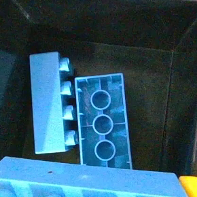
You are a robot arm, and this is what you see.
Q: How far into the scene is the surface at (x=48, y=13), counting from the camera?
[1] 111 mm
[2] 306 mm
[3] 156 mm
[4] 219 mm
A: 3
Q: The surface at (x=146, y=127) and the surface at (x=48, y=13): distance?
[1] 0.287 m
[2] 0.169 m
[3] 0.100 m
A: 3
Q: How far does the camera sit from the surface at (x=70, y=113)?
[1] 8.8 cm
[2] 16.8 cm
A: 2
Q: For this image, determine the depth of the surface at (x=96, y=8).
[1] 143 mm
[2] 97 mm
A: 1
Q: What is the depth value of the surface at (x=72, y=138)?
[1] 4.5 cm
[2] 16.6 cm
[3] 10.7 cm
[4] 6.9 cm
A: 2
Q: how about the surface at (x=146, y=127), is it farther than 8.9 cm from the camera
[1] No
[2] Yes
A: 2
